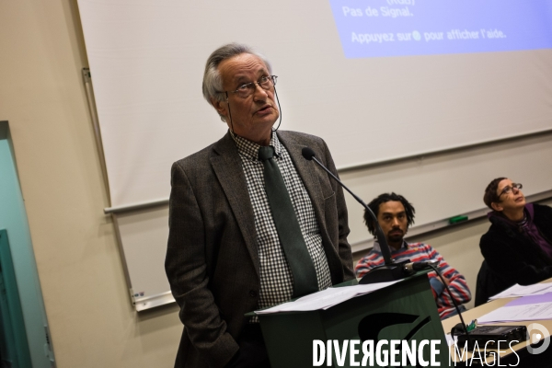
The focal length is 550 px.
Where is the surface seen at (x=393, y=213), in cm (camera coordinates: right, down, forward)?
(69, 17, 320)

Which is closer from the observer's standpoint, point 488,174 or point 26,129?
point 26,129

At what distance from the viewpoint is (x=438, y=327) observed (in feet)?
4.22

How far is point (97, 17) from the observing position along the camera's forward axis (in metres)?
2.77

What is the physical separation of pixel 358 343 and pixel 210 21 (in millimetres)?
2377

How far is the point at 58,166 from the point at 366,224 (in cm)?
182

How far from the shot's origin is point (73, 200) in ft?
8.85

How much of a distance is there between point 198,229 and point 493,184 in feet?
8.08

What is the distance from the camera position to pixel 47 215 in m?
2.63

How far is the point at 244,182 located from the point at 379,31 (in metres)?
2.41

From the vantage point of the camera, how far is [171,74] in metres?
2.92

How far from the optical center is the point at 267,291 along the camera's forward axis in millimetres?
1545

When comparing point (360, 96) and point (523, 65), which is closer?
point (360, 96)

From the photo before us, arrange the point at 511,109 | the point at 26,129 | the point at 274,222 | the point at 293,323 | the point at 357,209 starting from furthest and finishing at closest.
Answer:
the point at 511,109 → the point at 357,209 → the point at 26,129 → the point at 274,222 → the point at 293,323

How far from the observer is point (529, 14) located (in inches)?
174

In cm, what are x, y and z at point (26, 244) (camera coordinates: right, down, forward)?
(-169, 41, 370)

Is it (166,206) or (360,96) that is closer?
(166,206)

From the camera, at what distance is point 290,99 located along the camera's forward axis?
3256 millimetres

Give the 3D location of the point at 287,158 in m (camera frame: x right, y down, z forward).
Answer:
(0.04, -0.08, 1.72)

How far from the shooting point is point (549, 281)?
7.80 ft

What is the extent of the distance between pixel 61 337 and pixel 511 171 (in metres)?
3.27

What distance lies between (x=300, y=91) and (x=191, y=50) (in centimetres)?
70

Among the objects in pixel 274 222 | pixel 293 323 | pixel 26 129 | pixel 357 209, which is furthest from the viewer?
pixel 357 209
